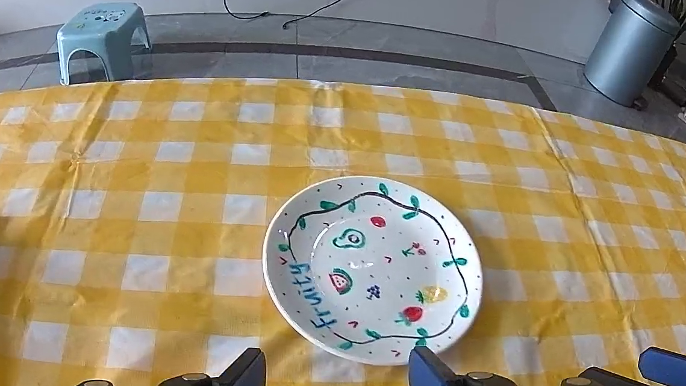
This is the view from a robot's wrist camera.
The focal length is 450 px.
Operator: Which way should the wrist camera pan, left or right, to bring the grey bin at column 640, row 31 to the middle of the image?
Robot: Right.
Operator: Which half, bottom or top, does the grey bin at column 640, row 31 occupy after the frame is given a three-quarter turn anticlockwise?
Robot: Bottom.
